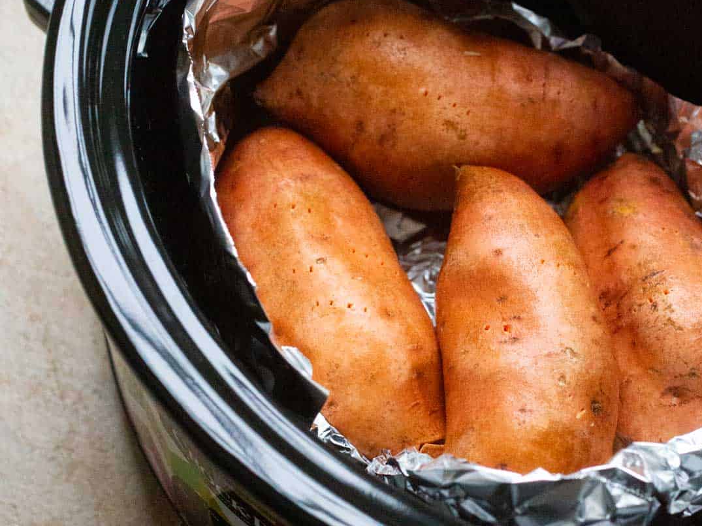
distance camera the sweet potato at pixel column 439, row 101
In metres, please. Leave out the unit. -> 0.624
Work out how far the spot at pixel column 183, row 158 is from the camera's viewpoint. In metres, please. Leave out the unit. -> 0.554
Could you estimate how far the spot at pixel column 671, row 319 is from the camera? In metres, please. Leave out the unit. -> 0.592
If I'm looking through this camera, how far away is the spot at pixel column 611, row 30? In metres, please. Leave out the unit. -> 0.652
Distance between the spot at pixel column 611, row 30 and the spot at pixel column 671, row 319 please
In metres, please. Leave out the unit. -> 0.140
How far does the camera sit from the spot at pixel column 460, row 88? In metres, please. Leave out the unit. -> 0.625
